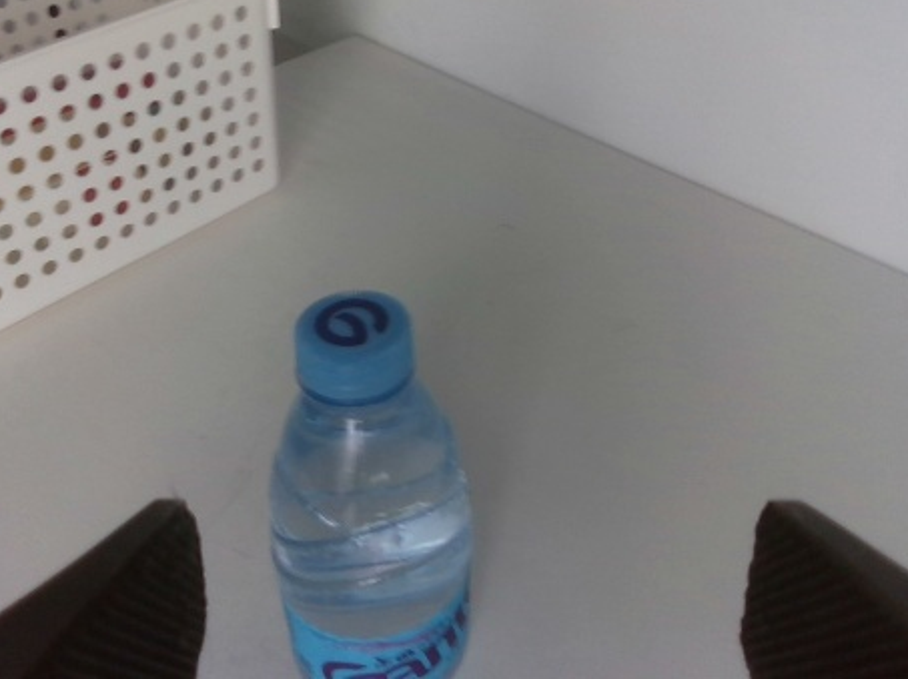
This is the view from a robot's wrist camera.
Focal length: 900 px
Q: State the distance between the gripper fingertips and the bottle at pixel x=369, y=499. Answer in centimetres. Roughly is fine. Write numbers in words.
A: thirteen centimetres
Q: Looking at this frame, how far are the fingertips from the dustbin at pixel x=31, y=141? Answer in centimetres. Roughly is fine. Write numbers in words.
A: forty centimetres
